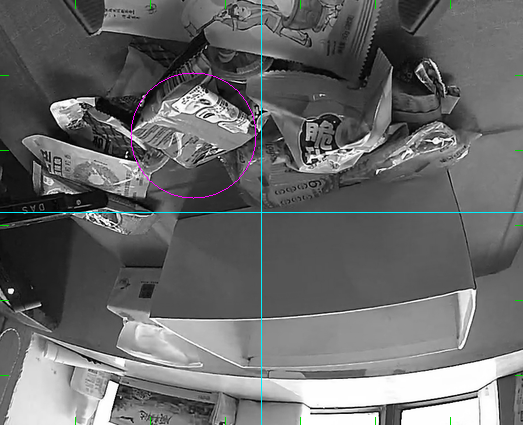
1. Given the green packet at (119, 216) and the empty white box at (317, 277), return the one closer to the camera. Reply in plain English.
The empty white box, by the look of it.
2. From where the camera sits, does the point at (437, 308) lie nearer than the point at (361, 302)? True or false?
false
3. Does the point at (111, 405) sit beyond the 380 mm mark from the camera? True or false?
true
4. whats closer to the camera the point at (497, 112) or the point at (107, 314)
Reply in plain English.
The point at (497, 112), by the look of it.
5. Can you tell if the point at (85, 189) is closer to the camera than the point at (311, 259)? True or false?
false
